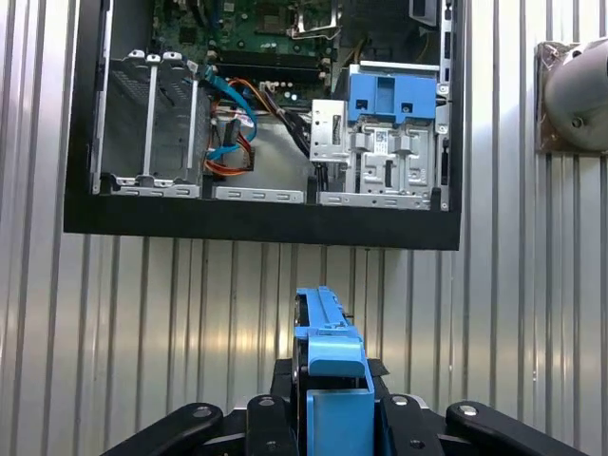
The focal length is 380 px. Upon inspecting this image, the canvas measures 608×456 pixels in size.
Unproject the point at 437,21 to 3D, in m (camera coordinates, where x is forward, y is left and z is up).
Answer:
(0.365, -0.133, 0.206)

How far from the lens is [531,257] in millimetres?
526

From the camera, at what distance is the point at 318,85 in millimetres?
504

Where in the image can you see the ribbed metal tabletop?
(142,332)

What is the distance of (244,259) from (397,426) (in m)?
0.423

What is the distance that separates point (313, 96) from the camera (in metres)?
0.504

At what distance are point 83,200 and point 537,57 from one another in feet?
2.022

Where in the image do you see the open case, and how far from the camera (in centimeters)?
[261, 223], 33.8 centimeters

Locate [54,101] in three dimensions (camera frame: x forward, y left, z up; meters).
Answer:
(0.508, 0.337, 0.179)

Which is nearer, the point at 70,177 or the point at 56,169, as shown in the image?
the point at 70,177

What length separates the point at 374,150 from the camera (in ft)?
1.165

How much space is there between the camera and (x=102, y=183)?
0.338 metres

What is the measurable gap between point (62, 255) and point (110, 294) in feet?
0.273

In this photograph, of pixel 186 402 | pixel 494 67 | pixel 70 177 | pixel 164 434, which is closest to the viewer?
pixel 164 434

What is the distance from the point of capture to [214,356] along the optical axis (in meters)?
0.500

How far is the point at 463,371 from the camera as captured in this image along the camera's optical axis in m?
0.514

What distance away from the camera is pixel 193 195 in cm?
33.9

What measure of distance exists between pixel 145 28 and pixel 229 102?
152 millimetres
